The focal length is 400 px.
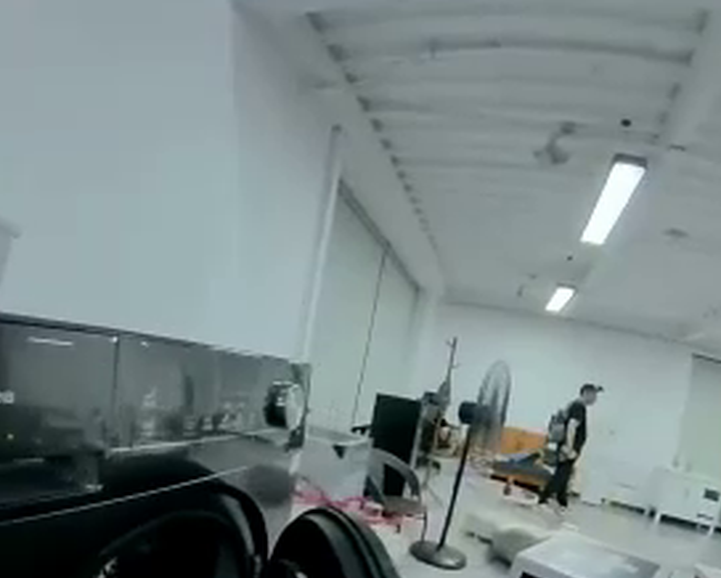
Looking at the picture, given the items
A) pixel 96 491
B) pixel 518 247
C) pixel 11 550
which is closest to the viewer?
pixel 11 550

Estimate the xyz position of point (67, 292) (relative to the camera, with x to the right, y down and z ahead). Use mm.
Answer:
(-881, -37, 1042)

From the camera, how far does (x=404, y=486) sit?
2.886 m

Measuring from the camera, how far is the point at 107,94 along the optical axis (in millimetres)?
1159

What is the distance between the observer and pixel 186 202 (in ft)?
5.036

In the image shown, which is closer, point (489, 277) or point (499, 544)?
point (499, 544)

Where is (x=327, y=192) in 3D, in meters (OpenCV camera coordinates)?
(-0.205, -0.634, 2.683)

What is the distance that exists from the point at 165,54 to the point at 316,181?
1290 millimetres

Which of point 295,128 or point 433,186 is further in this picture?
point 433,186

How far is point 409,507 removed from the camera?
234.8cm

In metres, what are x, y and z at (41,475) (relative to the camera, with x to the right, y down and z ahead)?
(-0.219, 0.117, 0.198)

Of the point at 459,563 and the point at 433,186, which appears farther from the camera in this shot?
the point at 433,186

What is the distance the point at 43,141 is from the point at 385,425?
9.840 feet

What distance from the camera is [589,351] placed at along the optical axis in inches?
219.56

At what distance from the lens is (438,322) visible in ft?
20.328

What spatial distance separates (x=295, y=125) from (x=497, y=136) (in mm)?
1423

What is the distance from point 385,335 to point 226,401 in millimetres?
4326

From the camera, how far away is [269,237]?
210.7cm

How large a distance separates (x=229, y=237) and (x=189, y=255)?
273mm

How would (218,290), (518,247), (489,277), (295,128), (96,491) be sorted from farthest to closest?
(489,277)
(518,247)
(295,128)
(218,290)
(96,491)

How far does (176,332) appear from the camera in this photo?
4.878 feet

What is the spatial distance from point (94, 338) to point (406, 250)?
4616 millimetres

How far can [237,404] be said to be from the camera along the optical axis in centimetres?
41.7
